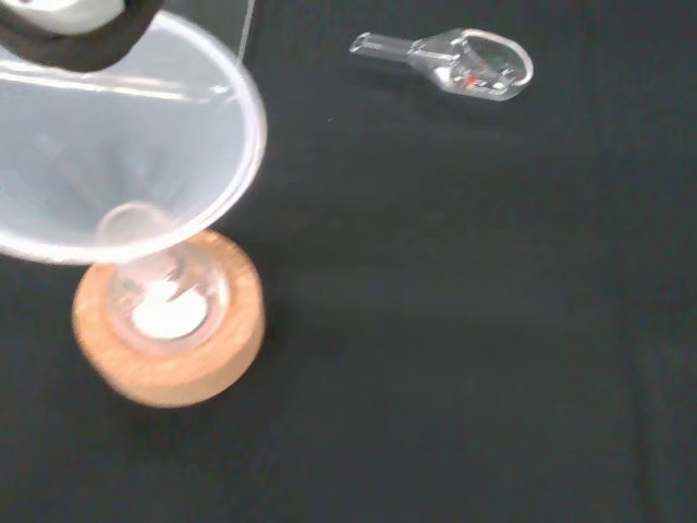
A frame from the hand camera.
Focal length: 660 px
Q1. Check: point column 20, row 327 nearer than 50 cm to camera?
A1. yes

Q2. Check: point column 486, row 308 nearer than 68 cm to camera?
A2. yes

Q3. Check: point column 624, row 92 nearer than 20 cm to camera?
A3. no

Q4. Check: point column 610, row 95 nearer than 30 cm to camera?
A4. no

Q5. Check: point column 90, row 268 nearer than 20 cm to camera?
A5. no

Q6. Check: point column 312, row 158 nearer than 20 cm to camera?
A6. no

